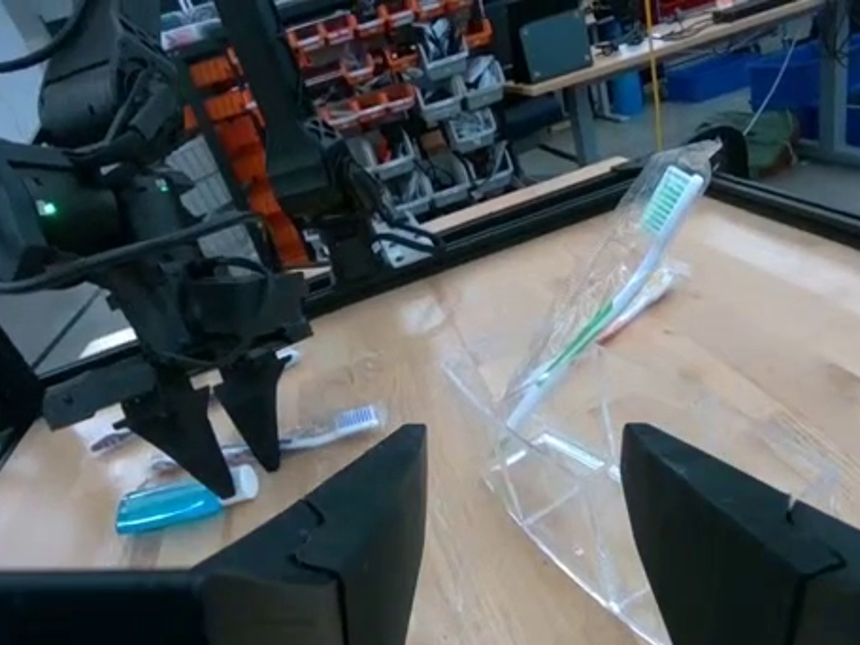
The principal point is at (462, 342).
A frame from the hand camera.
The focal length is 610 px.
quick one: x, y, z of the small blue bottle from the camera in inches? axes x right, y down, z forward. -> -7.9, 4.3, 15.5
